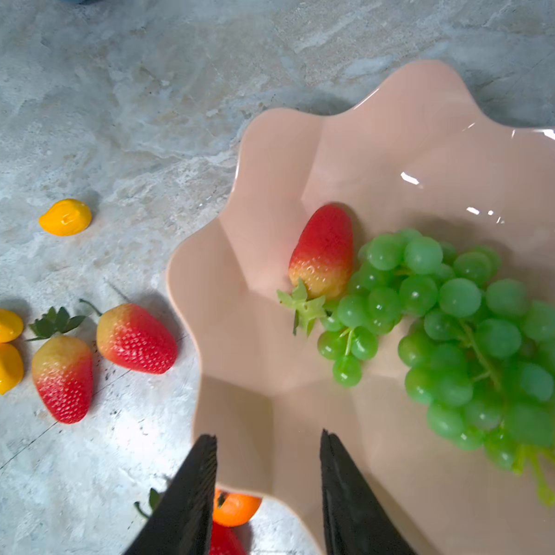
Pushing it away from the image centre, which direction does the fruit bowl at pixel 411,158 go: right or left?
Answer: right
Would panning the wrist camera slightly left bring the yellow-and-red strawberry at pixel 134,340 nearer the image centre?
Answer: yes
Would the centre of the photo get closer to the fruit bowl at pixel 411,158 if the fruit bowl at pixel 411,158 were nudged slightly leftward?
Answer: yes
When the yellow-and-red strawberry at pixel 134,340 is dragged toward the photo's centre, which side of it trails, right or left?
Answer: left
